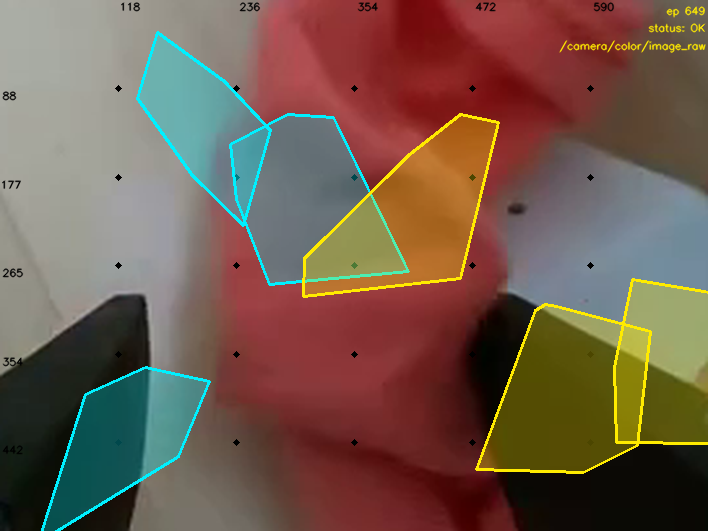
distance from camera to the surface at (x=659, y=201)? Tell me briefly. Around 5.4 inches.
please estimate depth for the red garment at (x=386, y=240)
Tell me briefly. Close to 4.1 inches.
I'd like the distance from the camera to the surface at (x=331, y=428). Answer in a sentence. The surface at (x=331, y=428) sits about 4.3 inches away.
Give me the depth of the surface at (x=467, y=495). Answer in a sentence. It's roughly 4.8 inches from the lens.
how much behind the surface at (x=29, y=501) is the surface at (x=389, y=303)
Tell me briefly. Roughly 1.5 inches farther from the camera.
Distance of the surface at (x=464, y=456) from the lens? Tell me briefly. Roughly 4.4 inches.
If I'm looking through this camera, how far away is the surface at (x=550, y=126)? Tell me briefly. Depth: 4.9 inches.
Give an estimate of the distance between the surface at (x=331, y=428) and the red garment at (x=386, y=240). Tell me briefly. Best guess: 1.0 inches.
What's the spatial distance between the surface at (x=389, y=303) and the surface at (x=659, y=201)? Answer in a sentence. That's roughly 2.2 inches.
